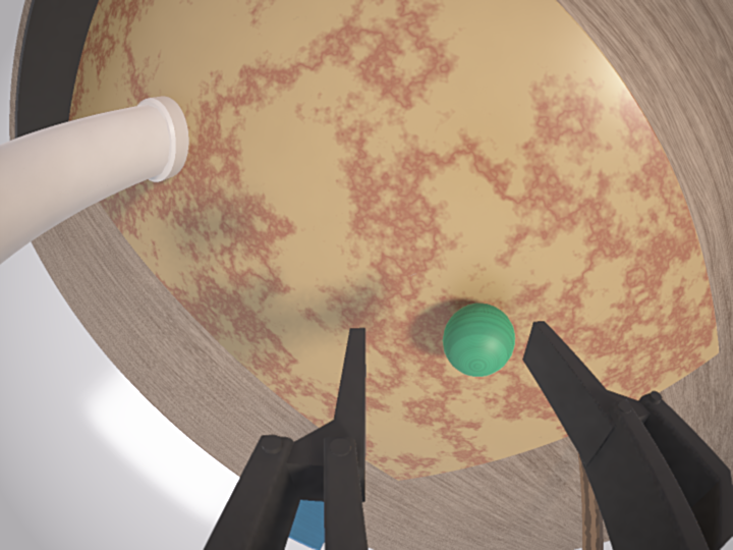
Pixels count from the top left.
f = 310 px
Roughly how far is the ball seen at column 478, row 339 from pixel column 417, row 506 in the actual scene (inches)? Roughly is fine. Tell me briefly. About 108 inches, straight-line.
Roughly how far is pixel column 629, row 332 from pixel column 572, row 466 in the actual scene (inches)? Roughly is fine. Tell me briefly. About 73 inches, straight-line.
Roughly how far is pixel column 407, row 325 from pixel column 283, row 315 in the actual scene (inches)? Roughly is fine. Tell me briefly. About 5 inches, straight-line.
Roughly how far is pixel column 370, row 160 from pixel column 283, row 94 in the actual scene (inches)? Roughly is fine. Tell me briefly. About 3 inches, straight-line.
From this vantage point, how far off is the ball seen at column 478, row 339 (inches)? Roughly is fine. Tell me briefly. Estimated at 8 inches.
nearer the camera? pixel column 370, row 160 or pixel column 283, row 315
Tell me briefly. Going with pixel column 370, row 160.
